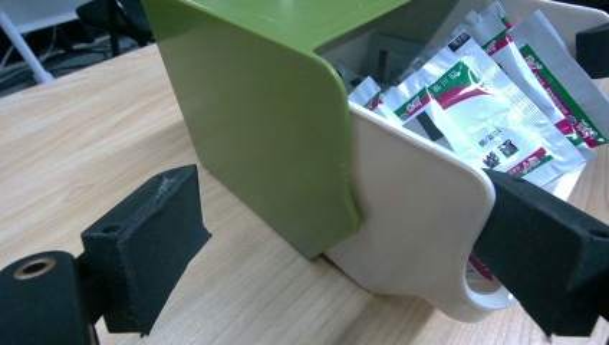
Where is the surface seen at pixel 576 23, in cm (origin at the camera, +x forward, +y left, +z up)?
(14.7, -12.9, 7.1)

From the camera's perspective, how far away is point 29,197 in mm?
225

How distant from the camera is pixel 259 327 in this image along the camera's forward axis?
0.532 feet

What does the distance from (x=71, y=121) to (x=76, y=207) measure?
0.11m

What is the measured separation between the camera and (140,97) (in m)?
0.31

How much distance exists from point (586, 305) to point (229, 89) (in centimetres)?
13.7

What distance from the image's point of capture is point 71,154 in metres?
0.26

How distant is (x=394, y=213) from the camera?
10.1cm

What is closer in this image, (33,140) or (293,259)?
(293,259)

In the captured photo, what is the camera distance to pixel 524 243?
6.9 cm

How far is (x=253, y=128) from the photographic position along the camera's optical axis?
14.4 centimetres

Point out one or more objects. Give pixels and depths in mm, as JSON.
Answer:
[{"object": "white wall", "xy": [417, 209], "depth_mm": 92}, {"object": "green sleeve", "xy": [266, 122], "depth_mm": 133}]

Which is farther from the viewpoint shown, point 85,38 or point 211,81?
point 85,38

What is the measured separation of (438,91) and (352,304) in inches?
4.62

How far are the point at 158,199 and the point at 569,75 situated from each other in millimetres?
178

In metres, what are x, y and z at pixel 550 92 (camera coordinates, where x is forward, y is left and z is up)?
(0.145, -0.115, 0.038)

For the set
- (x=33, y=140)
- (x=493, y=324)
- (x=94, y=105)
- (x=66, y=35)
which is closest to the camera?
(x=493, y=324)

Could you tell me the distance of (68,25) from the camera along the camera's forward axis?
158.7cm
